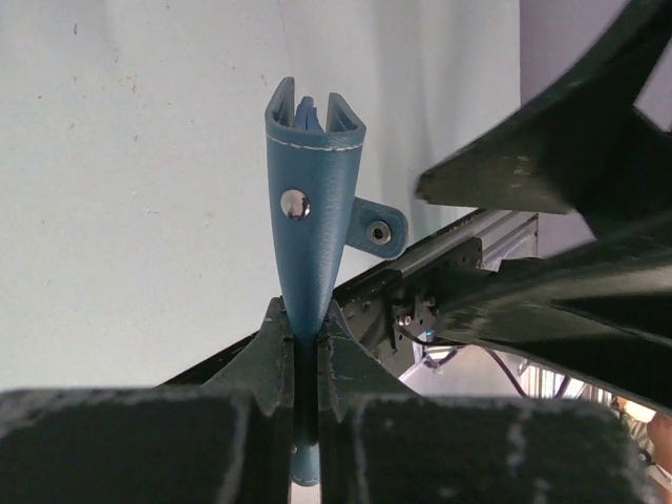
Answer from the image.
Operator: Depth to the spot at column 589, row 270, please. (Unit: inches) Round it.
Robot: 5in
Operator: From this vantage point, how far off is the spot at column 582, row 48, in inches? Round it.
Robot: 25in
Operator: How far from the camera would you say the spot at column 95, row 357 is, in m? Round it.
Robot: 0.26m
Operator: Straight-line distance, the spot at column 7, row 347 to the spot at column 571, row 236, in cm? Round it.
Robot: 75cm
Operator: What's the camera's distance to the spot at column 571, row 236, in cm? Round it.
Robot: 73cm
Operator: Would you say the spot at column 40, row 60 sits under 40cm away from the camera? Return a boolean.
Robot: true
